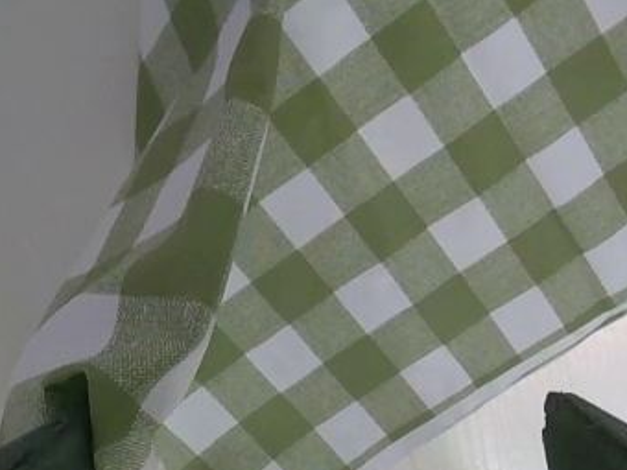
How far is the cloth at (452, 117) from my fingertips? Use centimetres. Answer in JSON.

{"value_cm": 17.1}

